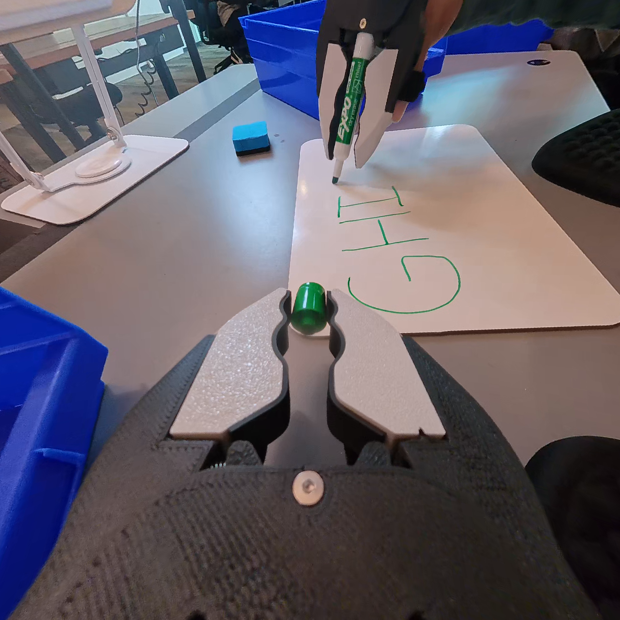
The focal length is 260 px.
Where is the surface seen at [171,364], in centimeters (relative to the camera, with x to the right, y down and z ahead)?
(-9.8, 3.8, 18.4)

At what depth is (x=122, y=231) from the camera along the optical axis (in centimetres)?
28.7

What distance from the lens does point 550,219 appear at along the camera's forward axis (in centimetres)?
22.8

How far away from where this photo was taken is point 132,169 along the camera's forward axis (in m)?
0.370

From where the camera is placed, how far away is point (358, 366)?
3.25 inches

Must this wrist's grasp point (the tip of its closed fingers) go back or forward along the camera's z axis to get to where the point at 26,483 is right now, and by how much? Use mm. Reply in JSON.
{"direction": "back", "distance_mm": 41}

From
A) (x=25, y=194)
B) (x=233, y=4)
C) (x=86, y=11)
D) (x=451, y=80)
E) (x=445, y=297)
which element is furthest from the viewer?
(x=233, y=4)

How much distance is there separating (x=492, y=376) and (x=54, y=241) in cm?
43.1

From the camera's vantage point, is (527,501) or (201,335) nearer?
(527,501)

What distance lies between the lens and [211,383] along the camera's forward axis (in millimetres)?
76

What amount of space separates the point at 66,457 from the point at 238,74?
82.2 centimetres

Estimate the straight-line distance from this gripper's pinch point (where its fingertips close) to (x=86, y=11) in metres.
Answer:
0.414

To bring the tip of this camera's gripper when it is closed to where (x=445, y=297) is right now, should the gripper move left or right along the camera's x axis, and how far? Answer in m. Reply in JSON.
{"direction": "right", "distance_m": 0.101}

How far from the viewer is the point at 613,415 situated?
139 mm

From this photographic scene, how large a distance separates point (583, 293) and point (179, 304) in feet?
0.991

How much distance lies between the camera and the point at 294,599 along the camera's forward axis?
0.038m

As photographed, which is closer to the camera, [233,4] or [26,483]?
[26,483]

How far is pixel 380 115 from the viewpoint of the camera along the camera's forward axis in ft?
0.781

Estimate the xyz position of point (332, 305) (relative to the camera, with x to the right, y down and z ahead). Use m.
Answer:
(0.010, -0.002, 0.118)

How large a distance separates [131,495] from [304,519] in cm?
3.5

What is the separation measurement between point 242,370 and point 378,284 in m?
0.151

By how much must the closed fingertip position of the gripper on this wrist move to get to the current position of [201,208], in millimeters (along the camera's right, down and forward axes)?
(-124, -109, 155)

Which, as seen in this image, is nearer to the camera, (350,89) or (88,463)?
(88,463)

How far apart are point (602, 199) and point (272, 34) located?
0.481 meters

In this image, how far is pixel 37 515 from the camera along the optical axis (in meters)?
0.104

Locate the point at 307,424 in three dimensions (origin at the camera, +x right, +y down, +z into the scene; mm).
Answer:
(-1, 67, 152)

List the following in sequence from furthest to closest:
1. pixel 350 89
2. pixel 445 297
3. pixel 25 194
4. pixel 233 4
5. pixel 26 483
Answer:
pixel 233 4
pixel 25 194
pixel 350 89
pixel 445 297
pixel 26 483
